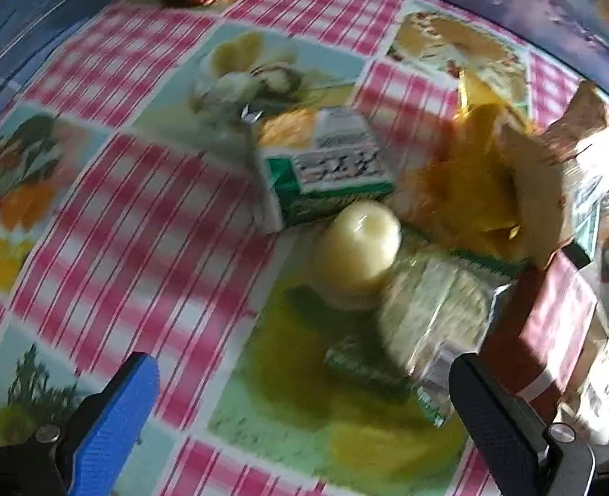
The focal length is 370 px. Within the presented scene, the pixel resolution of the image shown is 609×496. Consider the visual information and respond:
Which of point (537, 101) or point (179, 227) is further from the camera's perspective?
point (537, 101)

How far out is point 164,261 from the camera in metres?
0.166

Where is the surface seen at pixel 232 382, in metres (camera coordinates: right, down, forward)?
(-0.031, 0.058, 0.148)

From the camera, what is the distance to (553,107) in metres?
0.229

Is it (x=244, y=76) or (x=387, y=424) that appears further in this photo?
(x=244, y=76)

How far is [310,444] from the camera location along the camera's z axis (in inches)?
5.49

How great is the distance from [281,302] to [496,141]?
0.124m

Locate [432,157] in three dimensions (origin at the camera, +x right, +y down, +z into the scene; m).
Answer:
(0.074, -0.052, 0.198)

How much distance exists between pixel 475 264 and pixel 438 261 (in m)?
0.024

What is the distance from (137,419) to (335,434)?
0.284 feet

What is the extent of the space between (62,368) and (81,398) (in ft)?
0.060

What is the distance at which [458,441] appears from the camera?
0.463 ft

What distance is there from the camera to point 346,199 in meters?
0.156

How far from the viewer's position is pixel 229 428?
0.459 feet

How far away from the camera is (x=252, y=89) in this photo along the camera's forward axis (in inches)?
8.29

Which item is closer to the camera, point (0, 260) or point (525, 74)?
point (0, 260)

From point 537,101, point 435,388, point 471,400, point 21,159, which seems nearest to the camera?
point 471,400

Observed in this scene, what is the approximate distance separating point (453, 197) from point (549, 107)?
171 mm

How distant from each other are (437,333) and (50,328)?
0.182 meters

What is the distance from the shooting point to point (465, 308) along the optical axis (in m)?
0.143

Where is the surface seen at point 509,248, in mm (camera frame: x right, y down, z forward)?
(101, 0, 160)

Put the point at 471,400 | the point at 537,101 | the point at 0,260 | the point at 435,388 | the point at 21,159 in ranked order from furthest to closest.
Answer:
the point at 537,101 → the point at 21,159 → the point at 0,260 → the point at 435,388 → the point at 471,400

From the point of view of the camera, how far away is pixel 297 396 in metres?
0.147
